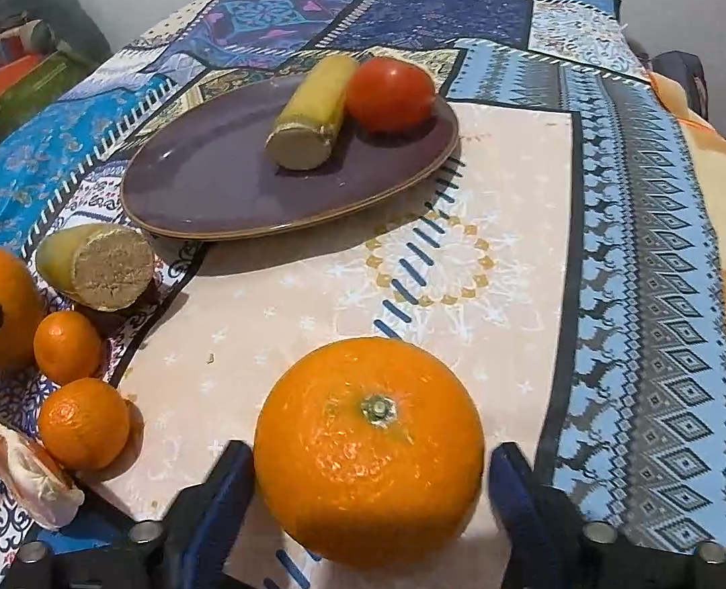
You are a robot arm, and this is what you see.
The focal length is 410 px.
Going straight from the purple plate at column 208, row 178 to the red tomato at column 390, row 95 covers 4.4 in.
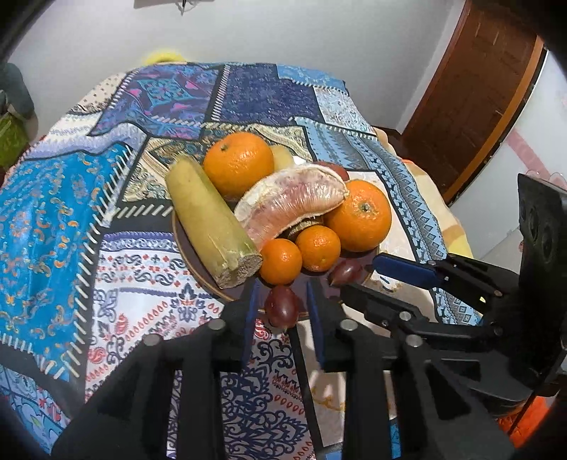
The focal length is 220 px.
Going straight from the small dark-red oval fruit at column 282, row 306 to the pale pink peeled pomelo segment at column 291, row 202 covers 3.0 in.
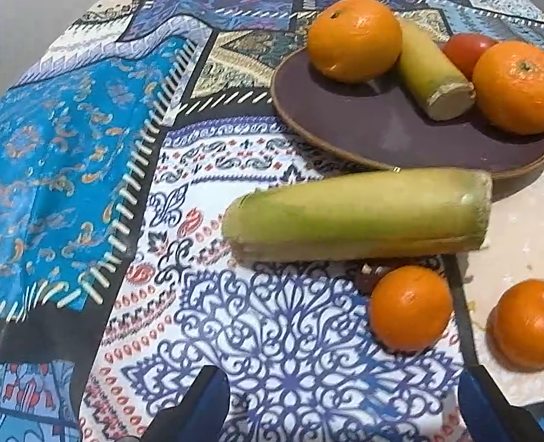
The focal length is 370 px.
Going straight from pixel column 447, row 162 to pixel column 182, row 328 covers 6.4 in.
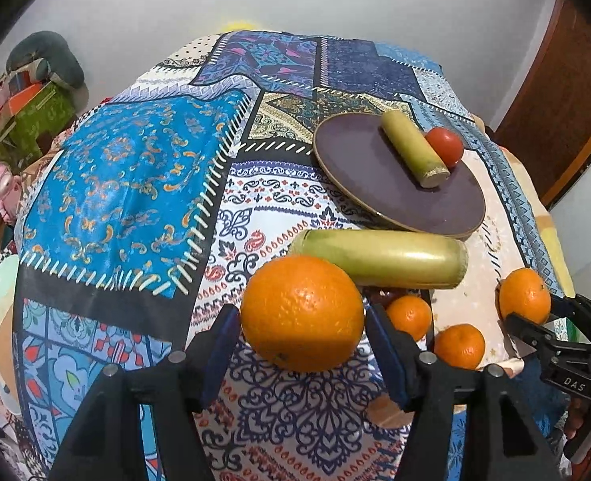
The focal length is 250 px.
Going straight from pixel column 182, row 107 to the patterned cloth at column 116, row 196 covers 5.4 in.
